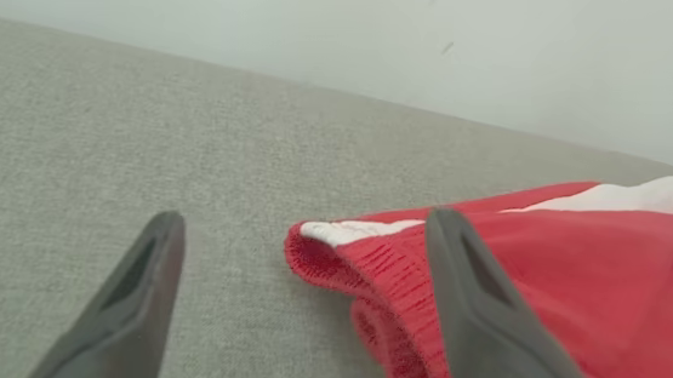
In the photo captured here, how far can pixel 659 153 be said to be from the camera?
2.194 ft

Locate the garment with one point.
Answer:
[614,320]

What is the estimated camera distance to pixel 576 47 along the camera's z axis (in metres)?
0.580

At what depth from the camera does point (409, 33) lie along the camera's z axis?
0.549 meters

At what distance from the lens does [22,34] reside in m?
0.320

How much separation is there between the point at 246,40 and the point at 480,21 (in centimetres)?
21.6

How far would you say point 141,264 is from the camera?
0.299ft

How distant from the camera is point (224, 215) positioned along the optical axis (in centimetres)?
23.7

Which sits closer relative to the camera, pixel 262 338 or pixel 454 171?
pixel 262 338

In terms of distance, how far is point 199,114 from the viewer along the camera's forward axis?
0.301 meters

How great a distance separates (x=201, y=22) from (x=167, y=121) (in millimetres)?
261

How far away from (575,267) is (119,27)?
0.437 m

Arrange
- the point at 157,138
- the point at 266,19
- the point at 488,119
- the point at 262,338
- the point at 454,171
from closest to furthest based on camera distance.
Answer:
the point at 262,338
the point at 157,138
the point at 454,171
the point at 266,19
the point at 488,119

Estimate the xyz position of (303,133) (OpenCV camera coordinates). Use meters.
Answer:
(-0.018, -0.030, 0.317)

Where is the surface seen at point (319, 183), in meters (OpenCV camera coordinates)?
(-0.008, -0.003, 0.278)

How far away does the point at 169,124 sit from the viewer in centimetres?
28.2

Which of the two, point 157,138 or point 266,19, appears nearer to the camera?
point 157,138

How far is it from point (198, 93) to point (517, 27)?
0.356 m
